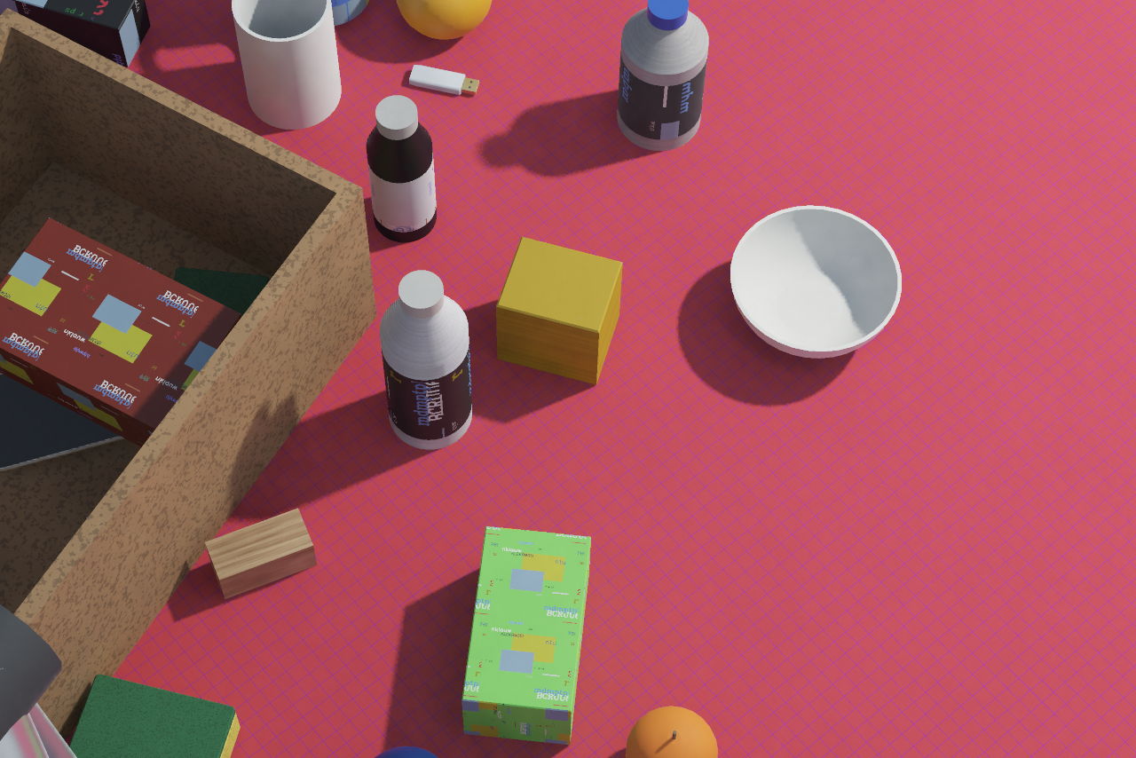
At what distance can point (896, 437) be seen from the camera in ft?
5.499

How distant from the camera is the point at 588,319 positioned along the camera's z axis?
5.353 ft

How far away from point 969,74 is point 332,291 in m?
0.564

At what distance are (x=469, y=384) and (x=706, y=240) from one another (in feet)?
0.788

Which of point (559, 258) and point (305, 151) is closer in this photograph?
point (559, 258)

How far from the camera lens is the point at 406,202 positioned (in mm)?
1705

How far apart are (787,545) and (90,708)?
49.3 centimetres

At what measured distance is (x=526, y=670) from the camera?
151.7 centimetres

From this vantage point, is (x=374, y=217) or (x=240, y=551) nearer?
(x=240, y=551)

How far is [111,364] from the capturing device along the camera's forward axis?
156.8 cm

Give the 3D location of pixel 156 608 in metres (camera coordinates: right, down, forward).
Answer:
(-0.284, 0.158, 1.592)

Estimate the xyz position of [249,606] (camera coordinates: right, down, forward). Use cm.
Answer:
(-22.1, 15.8, 160.4)

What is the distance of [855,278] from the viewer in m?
1.730

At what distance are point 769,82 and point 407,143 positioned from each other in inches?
13.04

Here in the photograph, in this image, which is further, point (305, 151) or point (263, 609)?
point (305, 151)

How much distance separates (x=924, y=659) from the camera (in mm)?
1592

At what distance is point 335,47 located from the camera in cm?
176.5
